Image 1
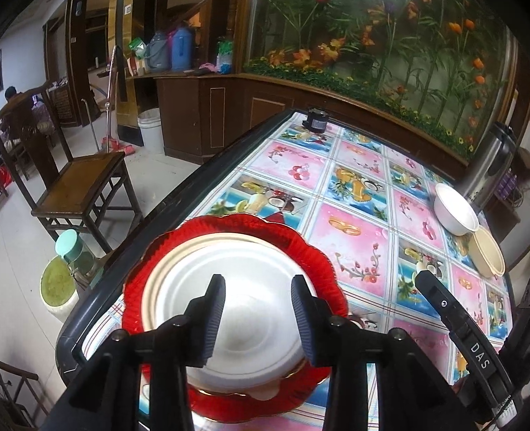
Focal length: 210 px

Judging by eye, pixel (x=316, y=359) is 0.064 m from the camera.
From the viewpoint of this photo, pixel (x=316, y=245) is 0.274 m away.
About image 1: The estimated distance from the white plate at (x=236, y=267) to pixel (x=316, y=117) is 0.467 m.
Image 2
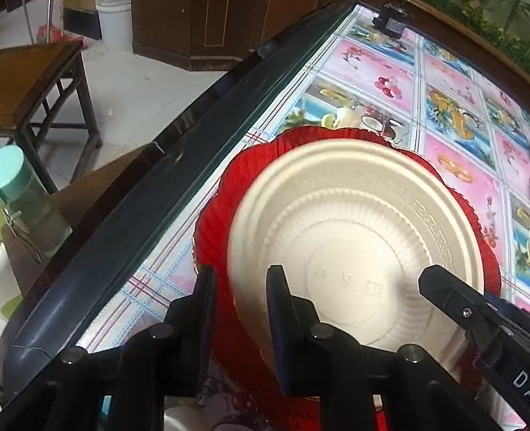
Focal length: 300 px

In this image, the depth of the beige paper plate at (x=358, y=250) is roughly 0.171 m.
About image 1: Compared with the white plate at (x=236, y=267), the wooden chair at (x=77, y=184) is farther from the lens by 0.452 m.
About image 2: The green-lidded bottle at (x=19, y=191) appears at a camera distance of 0.249 m.
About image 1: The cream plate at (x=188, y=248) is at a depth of 0.186 m.
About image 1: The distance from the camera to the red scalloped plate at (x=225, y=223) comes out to 0.223 m.
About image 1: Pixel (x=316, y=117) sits 0.506 m from the camera.
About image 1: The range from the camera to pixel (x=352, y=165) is 0.438 m.
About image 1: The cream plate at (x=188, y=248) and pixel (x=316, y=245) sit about 0.164 m from each other.
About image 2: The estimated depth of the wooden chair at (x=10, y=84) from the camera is 0.550 m.
